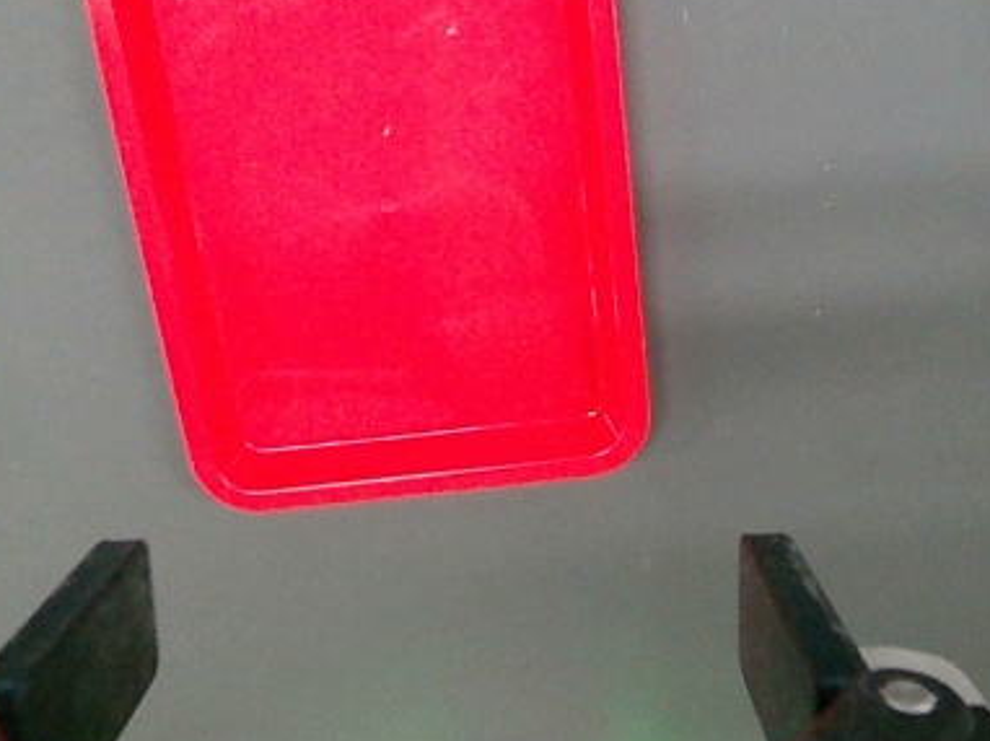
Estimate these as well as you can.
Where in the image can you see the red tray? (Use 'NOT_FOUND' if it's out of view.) (379, 187)
